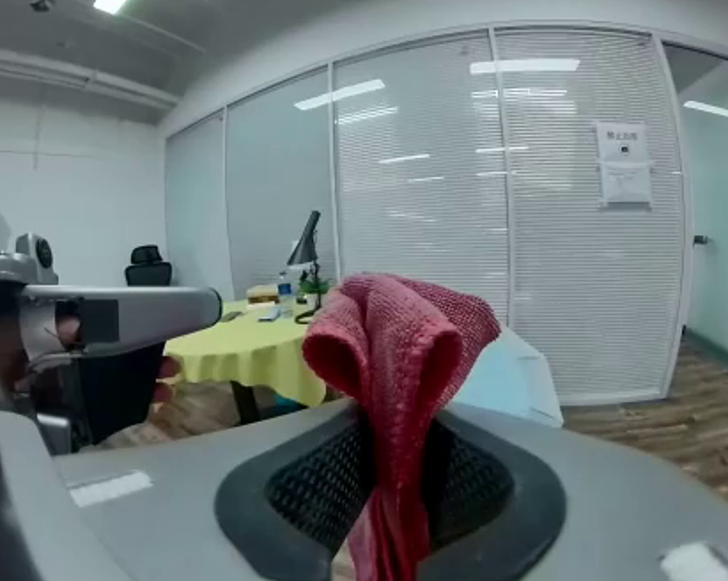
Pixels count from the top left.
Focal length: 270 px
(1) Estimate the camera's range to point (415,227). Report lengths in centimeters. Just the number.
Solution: 166.3
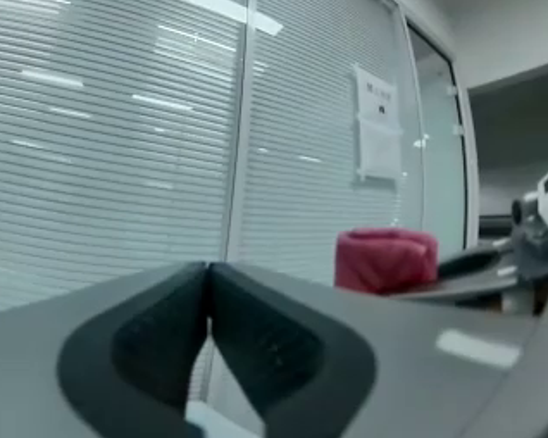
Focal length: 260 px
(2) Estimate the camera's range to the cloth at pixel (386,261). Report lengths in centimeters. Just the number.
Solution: 19.7
